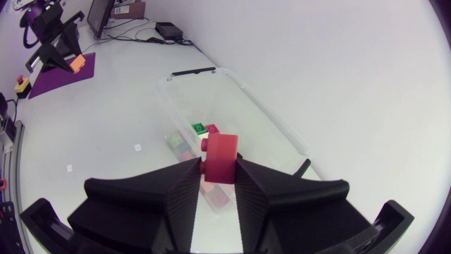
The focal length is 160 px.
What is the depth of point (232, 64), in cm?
69.4
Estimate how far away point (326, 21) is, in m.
0.327
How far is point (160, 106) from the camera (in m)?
0.472
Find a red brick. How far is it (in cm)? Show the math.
Pixel: (220, 156)
Endpoints: (216, 182), (219, 134)
Apparent span = √((219 - 216)² + (182 - 134)²) = 48 px
Physical span ≈ 3.1 cm
Distance = focal length × physical span / apparent span = 160 × 3.1 / 48 = 10.3 cm
